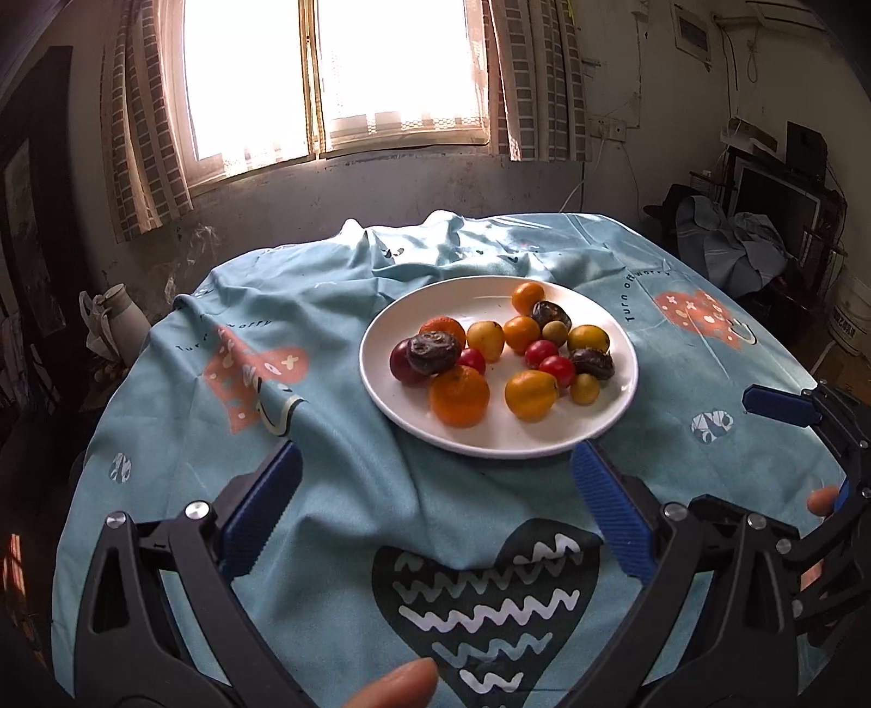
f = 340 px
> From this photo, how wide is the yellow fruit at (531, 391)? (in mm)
38 mm
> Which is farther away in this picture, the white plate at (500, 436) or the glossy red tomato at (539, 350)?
the glossy red tomato
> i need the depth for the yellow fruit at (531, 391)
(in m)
0.241 m
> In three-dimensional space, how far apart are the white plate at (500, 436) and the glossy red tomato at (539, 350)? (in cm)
8.6 cm
